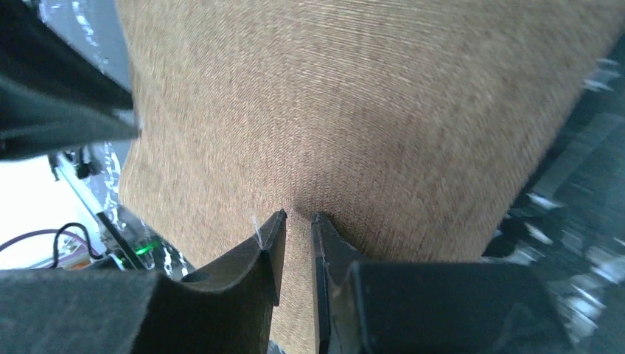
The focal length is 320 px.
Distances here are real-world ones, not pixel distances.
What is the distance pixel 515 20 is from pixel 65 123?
24.2 centimetres

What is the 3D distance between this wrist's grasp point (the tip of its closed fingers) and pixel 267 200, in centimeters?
2.7

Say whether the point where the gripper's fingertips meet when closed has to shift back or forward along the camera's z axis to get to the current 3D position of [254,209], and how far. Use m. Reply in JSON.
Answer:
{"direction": "forward", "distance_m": 0.031}

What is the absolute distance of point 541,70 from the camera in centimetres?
8.0

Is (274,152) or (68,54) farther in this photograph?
(68,54)

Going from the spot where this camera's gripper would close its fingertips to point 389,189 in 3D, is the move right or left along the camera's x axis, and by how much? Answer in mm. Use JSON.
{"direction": "right", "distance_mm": 37}

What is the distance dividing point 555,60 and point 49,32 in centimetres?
25.5

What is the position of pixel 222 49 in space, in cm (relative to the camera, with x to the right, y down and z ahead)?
(-4.4, -6.4, 15.5)

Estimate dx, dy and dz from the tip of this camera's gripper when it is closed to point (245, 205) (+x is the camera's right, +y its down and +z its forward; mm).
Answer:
(-32, -3, 37)

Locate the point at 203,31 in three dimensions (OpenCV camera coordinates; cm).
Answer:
(-5.5, -7.5, 16.0)

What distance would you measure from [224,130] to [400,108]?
105 mm

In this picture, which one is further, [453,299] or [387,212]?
[387,212]

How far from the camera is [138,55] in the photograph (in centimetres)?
21.0

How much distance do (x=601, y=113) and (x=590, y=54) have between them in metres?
0.014

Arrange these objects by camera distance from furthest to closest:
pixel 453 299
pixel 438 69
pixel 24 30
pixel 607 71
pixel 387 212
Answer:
pixel 24 30 → pixel 387 212 → pixel 438 69 → pixel 607 71 → pixel 453 299

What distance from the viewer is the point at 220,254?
216mm

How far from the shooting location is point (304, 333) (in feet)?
0.583

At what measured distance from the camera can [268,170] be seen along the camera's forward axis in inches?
6.39

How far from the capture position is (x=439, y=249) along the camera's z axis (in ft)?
0.375

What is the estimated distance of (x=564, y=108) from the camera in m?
0.080

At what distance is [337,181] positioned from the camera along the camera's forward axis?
0.135 meters

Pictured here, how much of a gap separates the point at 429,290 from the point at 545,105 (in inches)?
2.97

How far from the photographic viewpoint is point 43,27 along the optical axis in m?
0.190

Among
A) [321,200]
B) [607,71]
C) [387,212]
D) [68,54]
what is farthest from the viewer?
[68,54]

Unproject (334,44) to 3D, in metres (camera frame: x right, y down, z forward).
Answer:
(0.008, -0.048, 0.114)

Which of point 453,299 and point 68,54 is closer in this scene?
point 453,299

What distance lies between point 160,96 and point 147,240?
21.1 centimetres
